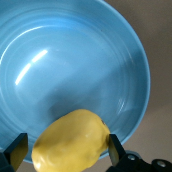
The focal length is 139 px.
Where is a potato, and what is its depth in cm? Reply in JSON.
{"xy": [71, 143], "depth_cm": 13.0}
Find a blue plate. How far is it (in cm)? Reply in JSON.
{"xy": [53, 54], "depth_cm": 15.4}
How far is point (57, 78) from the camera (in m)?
0.159
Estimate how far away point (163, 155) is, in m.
0.189
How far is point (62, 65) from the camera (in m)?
0.155
